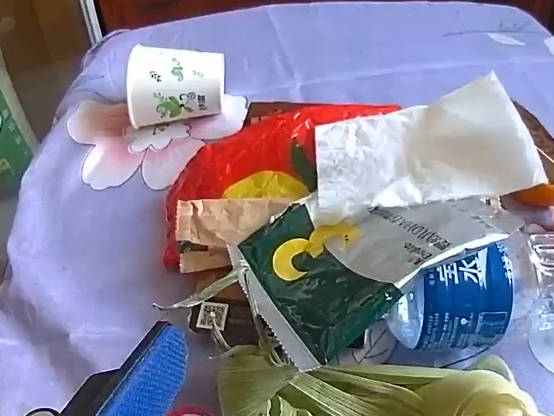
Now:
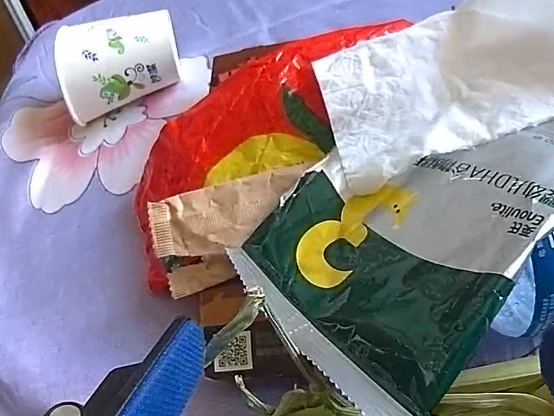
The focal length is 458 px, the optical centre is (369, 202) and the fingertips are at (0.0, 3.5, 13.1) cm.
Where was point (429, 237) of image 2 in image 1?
[360, 258]
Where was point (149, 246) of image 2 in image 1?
[171, 232]
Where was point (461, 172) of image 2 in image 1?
[394, 221]
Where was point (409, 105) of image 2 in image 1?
[375, 169]
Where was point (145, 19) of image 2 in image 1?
[204, 58]
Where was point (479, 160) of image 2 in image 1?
[408, 215]
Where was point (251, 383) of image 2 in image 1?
[220, 334]
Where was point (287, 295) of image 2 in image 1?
[261, 282]
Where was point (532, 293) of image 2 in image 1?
[422, 311]
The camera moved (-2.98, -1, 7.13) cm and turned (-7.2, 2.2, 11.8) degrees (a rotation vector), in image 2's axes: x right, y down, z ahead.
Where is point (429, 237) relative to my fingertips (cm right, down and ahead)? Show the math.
In image 1: (360, 258)
Lens distortion: small
Corrected for the turn = (360, 258) rotated by (7.2, -2.2, -11.8) degrees = (348, 203)
Parallax in x = 348 - 429 = -81 px
Pixels from centre = 348 - 369 = -21 px
Depth = (focal length × move right - pixels from centre × move ahead) / parallax = (458 × (-2.98) - (-21) × 7.13) / (-81) = (-1364.84 - (-149.73)) / (-81) = -1215.11 / (-81) = 15.0 cm
Right of the camera = (x - centre x) × depth / focal length = (429 - 369) × 15.0 / 458 = 2.0 cm
Down from the camera = (y - centre y) × depth / focal length = (237 - 202) × 15.0 / 458 = 1.1 cm
From the fingertips = (right, down, depth) - fingertips = (2.0, 1.1, 15.0) - (0.0, 3.5, 13.1) = (2.0, -2.4, 1.9) cm
Between the fingers? no
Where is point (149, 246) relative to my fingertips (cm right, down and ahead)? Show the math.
In image 1: (171, 232)
Lens distortion: too large to triangulate
Depth by eye ≈ 21.6 cm
Right of the camera ≈ -11.3 cm
Down from the camera ≈ 2.3 cm
From the fingertips = (right, down, depth) - fingertips = (-11.3, 2.3, 21.6) - (0.0, 3.5, 13.1) = (-11.3, -1.2, 8.5) cm
Between the fingers? no
